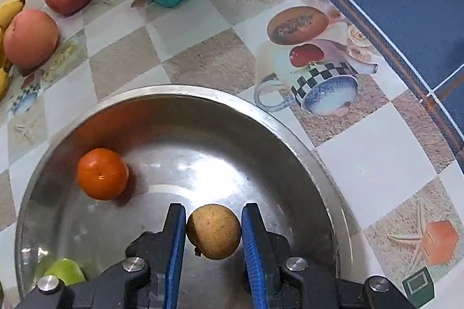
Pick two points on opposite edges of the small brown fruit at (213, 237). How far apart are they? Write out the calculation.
Physical size ≈ 2.5 cm
Edges: (213, 203), (213, 260)
Size in pixels = 260 - 203 = 57 px
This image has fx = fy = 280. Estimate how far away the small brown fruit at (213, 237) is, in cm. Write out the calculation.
Depth = focal length · physical size / size in pixels = 280 · 2.5 / 57 = 12.3 cm
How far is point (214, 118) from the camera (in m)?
0.170
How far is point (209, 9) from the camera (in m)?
0.234
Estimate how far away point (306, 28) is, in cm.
19.9
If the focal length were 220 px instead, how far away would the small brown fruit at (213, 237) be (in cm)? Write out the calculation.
Depth = focal length · physical size / size in pixels = 220 · 2.5 / 57 = 9.6 cm
